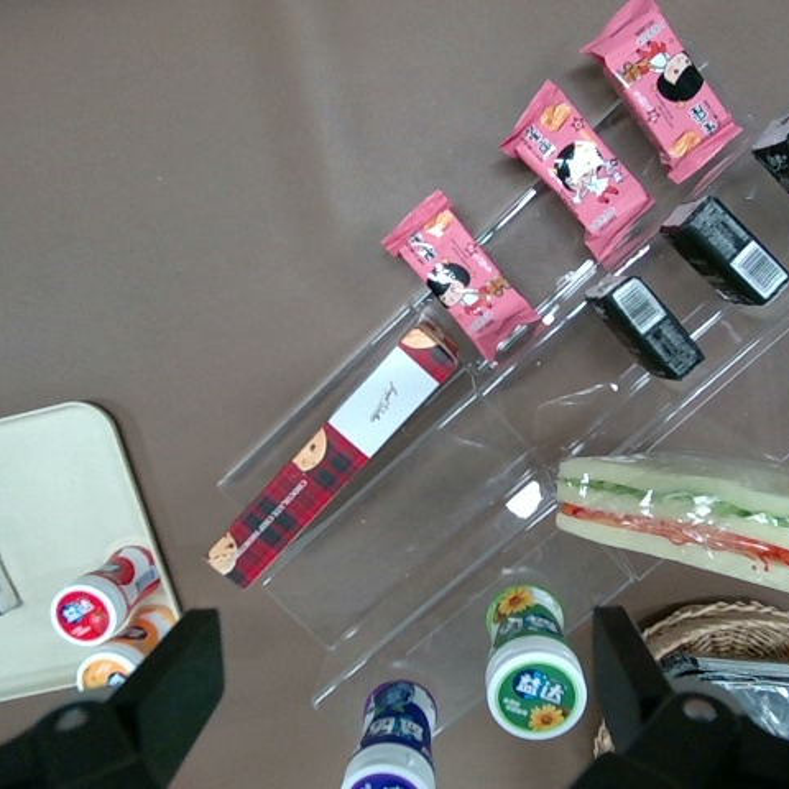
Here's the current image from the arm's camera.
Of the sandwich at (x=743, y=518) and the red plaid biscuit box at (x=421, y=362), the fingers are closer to the sandwich.
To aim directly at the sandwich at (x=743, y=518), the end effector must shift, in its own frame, down.
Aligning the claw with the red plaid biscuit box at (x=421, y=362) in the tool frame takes 13 mm left and 40 mm up.
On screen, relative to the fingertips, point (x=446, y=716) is lower.
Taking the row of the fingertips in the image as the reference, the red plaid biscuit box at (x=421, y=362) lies above it.
